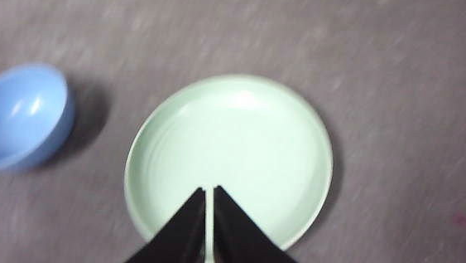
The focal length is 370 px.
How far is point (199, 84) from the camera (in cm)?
42.4
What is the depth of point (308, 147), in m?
0.37
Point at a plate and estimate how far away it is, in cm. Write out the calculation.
Location: (231, 155)
Edge pixels: (140, 127), (319, 213)
Span in the image = √((319 - 140)² + (213 - 127)²) = 199 px
True span ≈ 20.1 cm
Distance from the camera = focal length · true span / span in the image = 370 · 20.1 / 199 = 37.4 cm
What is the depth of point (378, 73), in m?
0.40
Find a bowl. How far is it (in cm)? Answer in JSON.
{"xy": [13, 116], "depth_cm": 48.3}
